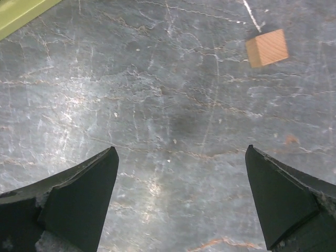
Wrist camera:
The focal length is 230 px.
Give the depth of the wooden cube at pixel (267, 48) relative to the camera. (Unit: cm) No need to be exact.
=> 22 cm
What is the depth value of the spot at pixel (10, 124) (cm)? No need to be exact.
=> 25 cm
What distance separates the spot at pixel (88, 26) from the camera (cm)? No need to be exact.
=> 24 cm
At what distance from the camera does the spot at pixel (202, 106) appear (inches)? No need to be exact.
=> 10 in
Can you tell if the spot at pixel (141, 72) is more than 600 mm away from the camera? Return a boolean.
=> false
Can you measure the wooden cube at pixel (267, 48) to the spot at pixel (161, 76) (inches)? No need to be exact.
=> 4 in
